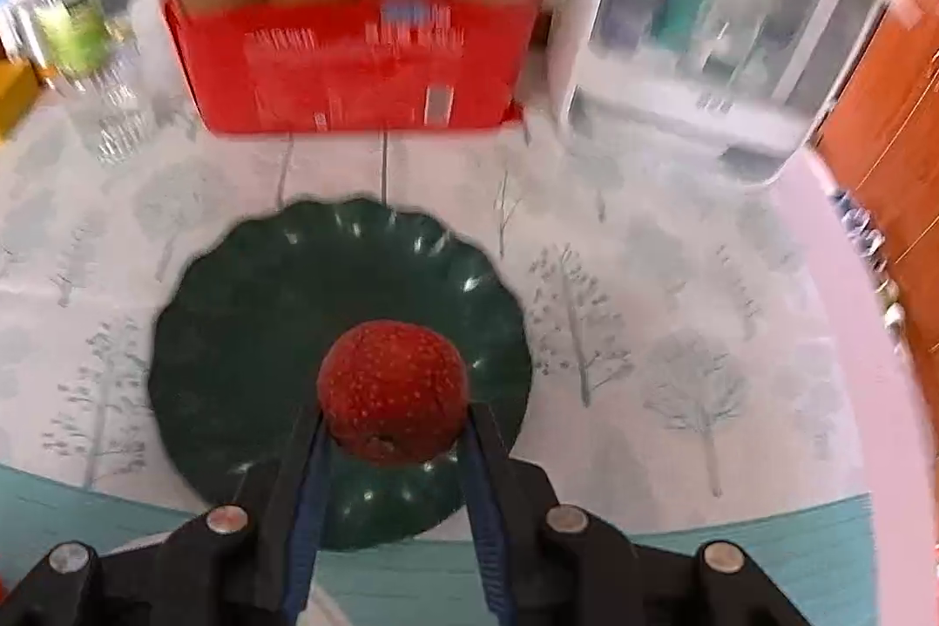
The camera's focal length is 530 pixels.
Query: Tell me the width of the small red speckled fruit at pixel x=394, y=385 in the real world. (in meters) Leave out the unit.
Result: 0.032
Query: Please tell me the depth of the small red speckled fruit at pixel x=394, y=385 as seen from the camera. (in meters) Leave out the unit.
Result: 0.108
